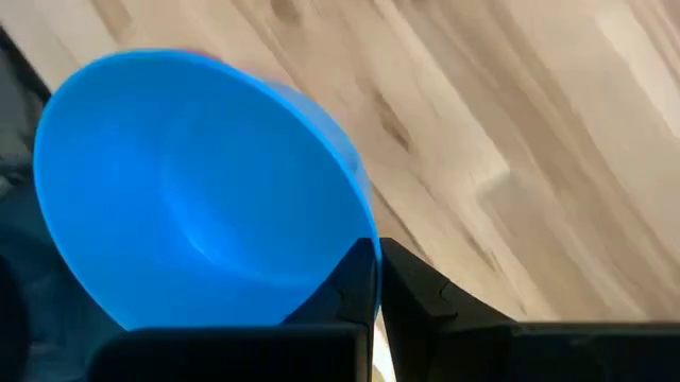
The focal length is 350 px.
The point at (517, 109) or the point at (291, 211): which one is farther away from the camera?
That would be the point at (517, 109).

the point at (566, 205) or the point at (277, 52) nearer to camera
the point at (566, 205)

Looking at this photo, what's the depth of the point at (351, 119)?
27.5 centimeters or so.

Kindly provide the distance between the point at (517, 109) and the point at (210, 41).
Somewhere around 25.2 centimeters.

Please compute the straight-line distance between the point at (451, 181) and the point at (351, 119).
I get 9.1 centimeters.

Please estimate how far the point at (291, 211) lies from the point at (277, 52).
Around 18.5 centimeters.

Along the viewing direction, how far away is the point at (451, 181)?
It's 26.2 centimeters away.

